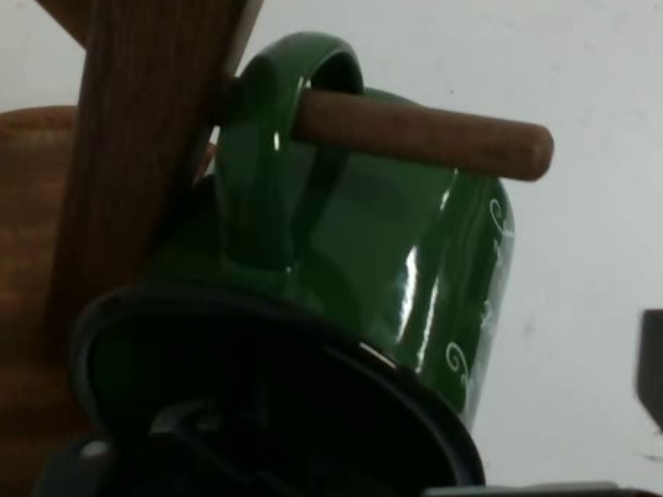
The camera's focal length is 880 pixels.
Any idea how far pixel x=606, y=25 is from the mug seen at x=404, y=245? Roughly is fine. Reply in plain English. The mug seen at x=404, y=245 lies at a distance from pixel x=606, y=25 of about 32 centimetres.
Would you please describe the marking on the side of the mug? It has thin white curly swirls on it.
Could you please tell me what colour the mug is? Dark green
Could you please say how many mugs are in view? One mug
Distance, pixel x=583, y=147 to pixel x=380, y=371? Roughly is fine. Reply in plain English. The 3D distance between pixel x=583, y=147 and pixel x=380, y=371 comes to 27 centimetres.
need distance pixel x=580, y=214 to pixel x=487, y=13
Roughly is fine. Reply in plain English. Between pixel x=580, y=214 and pixel x=487, y=13, the distance is 11 centimetres.
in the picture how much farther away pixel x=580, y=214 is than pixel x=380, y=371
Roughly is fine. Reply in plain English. Along the viewing axis, pixel x=580, y=214 lies beyond pixel x=380, y=371 by 22 centimetres.
